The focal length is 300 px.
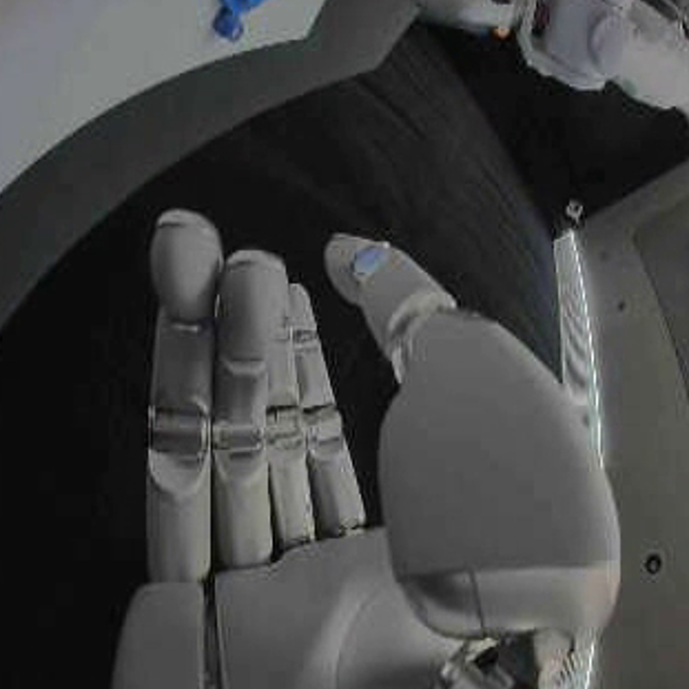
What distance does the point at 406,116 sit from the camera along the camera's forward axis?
1.287 meters

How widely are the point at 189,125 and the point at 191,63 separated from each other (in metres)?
0.090

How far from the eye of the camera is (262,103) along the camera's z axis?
1.240 ft

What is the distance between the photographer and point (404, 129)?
4.088ft

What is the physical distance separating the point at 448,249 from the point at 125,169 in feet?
3.981

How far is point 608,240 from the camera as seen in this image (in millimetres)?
2031

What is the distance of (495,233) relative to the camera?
158.6 centimetres

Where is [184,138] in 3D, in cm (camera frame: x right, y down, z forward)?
(-18.3, -18.7, 28.4)

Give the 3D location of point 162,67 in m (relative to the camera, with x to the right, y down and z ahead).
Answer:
(-0.146, -0.175, 0.174)

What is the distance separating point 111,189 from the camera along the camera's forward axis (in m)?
0.223

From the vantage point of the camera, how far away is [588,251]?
2.185 metres

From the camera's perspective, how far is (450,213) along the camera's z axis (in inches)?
51.50

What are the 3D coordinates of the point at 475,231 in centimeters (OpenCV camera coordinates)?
(67.4, -47.9, 142.2)

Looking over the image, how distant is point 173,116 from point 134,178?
0.064 m

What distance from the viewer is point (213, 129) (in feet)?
1.057

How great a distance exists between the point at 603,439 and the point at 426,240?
1.472 metres
